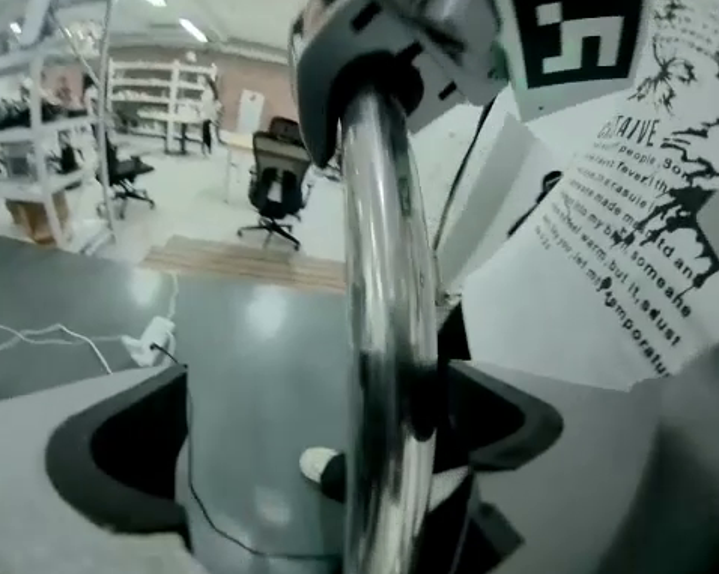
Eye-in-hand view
**Question:** Of pixel (161, 220) and pixel (343, 385), which has the smaller depth?
**Answer:** pixel (343, 385)

**Question:** From this vantage point, how far off is pixel (217, 203)?
**Answer:** 2.38 m

**Question:** How much distance lies between pixel (310, 424) and pixel (343, 385), point to point?
**Answer:** 0.25 m

**Question:** Tell me if pixel (289, 359) is farther away than pixel (318, 266). Return a boolean.
**Answer:** false

**Question:** camera to pixel (310, 424) distance pls
**Answer:** 0.83 m

**Question:** Given 3 m, is pixel (142, 245) nearer the camera than that? Return a boolean.
**Answer:** true

**Question:** how far apart pixel (161, 220) and pixel (318, 266)
**Answer:** 1.73 m

